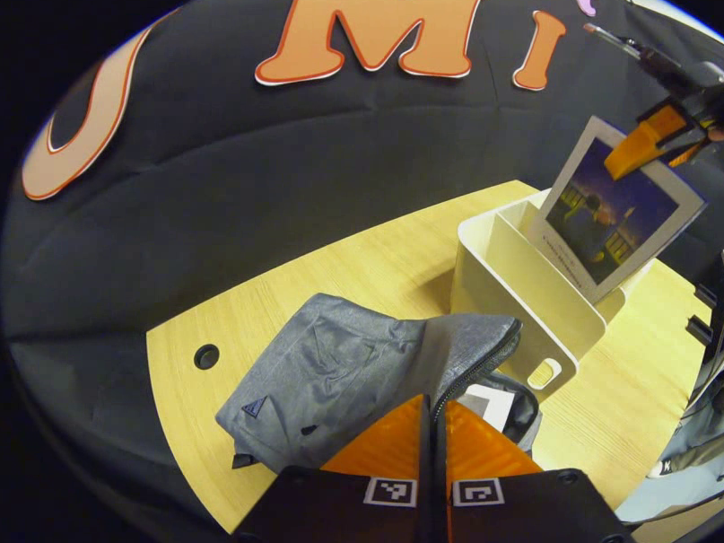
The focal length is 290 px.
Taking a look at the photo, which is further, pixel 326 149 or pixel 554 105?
pixel 554 105

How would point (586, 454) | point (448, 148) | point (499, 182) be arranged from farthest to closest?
point (499, 182) → point (448, 148) → point (586, 454)

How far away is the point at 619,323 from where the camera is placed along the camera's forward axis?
377 mm

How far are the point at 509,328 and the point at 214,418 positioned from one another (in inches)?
16.27

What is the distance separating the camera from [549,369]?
1.134 ft

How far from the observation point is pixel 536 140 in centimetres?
69.3

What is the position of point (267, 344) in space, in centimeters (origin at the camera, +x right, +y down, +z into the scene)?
(-16.4, 13.4, 45.5)

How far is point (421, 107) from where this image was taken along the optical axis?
444 mm

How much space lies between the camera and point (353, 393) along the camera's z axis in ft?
1.13

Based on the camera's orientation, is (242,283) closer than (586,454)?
No

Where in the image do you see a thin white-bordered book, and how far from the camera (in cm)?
[616,210], 21.2 cm

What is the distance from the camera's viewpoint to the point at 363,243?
0.62 meters

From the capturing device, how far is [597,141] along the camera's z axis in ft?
0.69

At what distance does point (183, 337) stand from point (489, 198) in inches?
33.66

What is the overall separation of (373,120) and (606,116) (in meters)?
0.89

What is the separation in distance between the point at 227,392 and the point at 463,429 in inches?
16.70

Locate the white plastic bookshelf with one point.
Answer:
[521, 293]

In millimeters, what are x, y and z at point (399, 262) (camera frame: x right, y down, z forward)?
(75, -21, 572)

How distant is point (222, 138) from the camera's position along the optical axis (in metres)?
0.33
